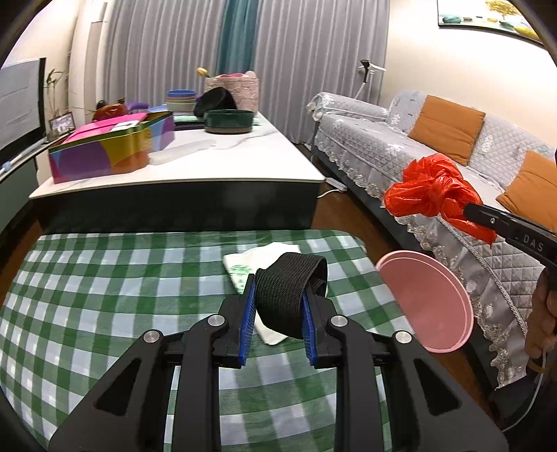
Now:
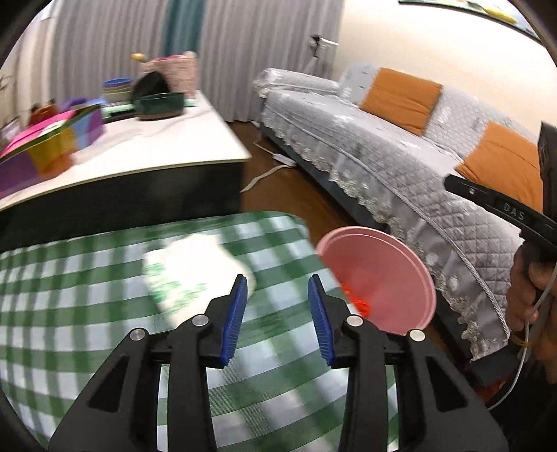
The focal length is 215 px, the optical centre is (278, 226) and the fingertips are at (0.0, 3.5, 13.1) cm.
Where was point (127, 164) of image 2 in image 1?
[205, 171]
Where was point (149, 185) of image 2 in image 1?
[225, 193]
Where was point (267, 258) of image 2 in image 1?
[335, 271]
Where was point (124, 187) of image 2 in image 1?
[200, 192]
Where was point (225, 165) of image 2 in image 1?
[300, 184]
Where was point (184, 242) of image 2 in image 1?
[266, 248]
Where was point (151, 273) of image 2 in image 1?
[238, 272]
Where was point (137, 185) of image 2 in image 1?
[214, 192]
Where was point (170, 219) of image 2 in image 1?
[243, 228]
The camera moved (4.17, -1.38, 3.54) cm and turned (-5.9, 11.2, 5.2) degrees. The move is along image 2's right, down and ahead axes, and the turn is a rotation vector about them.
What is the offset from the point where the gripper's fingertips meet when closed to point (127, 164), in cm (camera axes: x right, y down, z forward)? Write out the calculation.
Same point in image 1: (205, 171)
Lens distortion: too large to triangulate
Estimated depth: about 23.2 cm
Right of the camera: about -20.7 cm
Down from the camera: about -8.6 cm
From the fingertips = (right, down, depth) - fingertips = (-20.7, -8.6, 23.2) - (0.0, 3.5, 13.1) = (-20.7, -12.1, 10.1) cm
Is that point where the fingertips would close? no
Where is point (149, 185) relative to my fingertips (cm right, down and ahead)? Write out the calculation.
Same point in image 1: (225, 193)
Lens distortion: too large to triangulate
Estimated depth: about 24.4 cm
Right of the camera: about -17.2 cm
Down from the camera: about -5.5 cm
From the fingertips = (right, down, depth) - fingertips = (-17.2, -5.5, 24.4) - (0.0, 3.5, 13.1) = (-17.2, -9.0, 11.3) cm
Is that point where the fingertips would close? no
